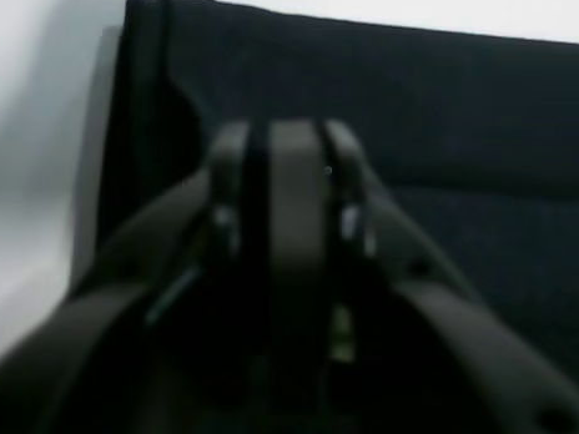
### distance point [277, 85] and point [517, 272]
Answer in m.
Approximately 0.098 m

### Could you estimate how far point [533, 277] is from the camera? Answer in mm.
Approximately 221 mm

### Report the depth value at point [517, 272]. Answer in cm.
Approximately 22.1 cm

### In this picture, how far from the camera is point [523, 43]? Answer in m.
Approximately 0.237 m

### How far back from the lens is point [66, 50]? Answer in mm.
Approximately 223 mm

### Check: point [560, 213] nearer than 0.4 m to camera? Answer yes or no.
Yes

